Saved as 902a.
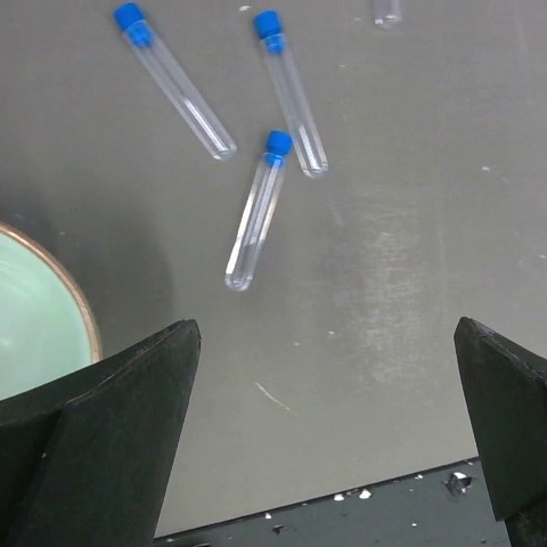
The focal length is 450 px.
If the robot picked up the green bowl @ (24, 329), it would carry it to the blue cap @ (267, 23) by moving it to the right in the frame.
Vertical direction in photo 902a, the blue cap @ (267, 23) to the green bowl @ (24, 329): down.
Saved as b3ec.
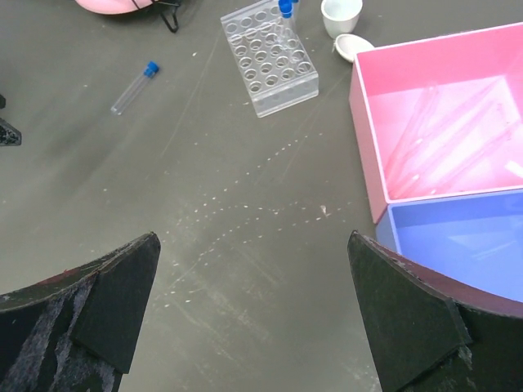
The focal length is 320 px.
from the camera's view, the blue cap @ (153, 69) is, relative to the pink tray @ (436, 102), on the left.
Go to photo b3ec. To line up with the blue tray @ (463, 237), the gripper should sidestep right.
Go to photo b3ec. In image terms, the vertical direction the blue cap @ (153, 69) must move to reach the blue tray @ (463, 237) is down.
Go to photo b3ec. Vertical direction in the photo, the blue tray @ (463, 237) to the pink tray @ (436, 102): up.
